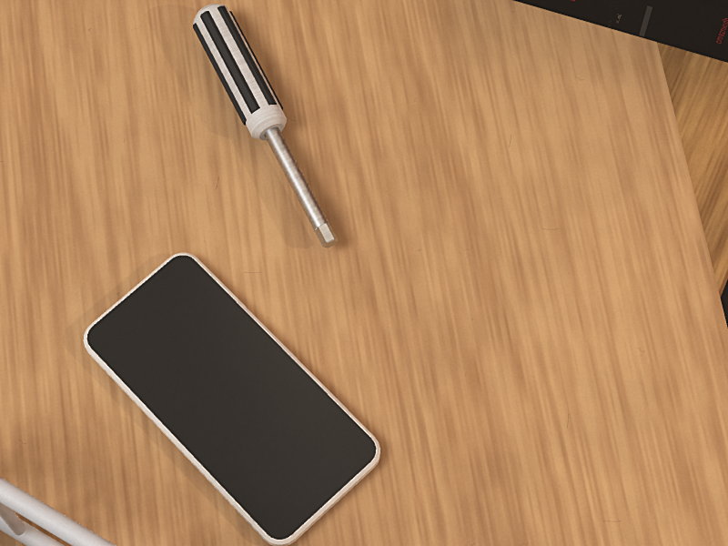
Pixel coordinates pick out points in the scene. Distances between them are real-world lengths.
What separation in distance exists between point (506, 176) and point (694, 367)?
138 mm

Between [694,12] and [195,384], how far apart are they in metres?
0.316

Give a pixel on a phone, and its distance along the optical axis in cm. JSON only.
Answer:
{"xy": [232, 399], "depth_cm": 84.2}

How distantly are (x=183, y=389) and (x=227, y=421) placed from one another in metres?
0.027

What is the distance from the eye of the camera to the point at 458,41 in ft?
3.033

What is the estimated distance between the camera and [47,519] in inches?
28.15

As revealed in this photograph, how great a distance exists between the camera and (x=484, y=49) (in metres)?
0.923

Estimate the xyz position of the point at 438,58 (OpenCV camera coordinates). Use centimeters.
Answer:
(3.9, -11.4, 92.1)

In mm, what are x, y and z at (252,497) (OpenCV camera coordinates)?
(-53, 107, 824)

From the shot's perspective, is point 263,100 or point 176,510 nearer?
point 176,510

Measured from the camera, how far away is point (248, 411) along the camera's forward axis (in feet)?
2.755

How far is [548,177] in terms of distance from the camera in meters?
0.894

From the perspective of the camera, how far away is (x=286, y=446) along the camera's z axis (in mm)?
833

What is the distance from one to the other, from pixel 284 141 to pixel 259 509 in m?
0.191

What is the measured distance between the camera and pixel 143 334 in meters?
0.855

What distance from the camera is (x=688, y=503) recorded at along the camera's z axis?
0.830m
